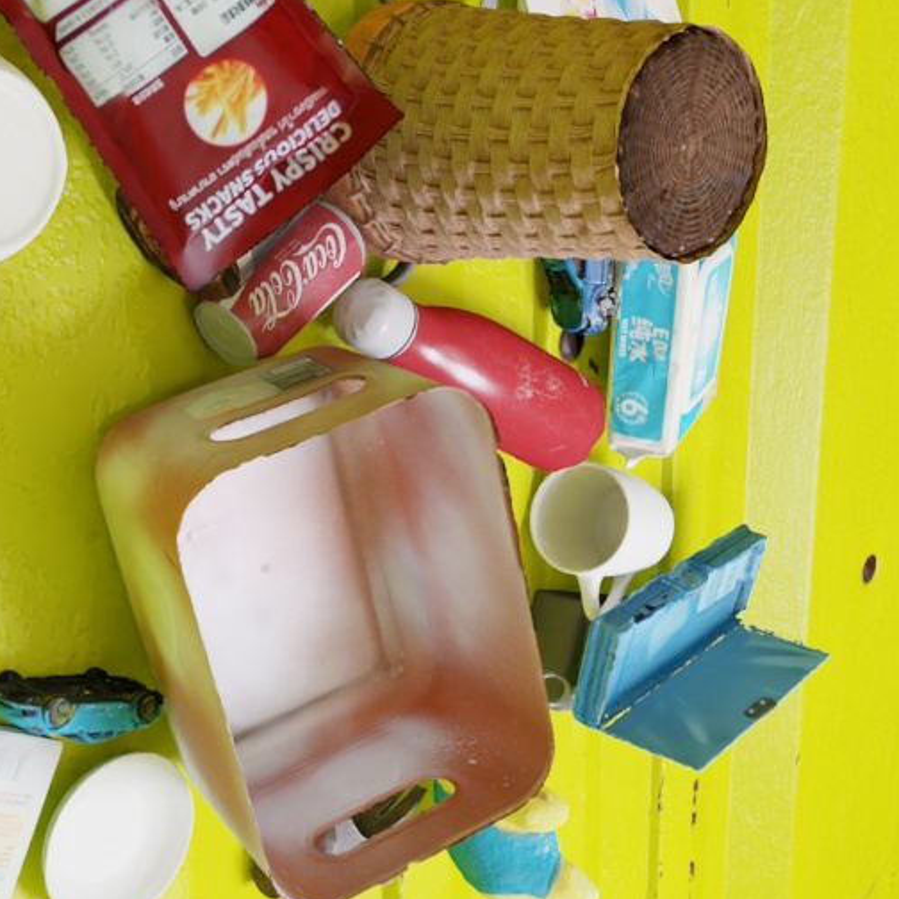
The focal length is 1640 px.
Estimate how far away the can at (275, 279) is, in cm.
91.7
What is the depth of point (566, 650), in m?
1.25
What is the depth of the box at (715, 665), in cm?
121.9
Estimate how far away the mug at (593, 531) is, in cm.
119.5
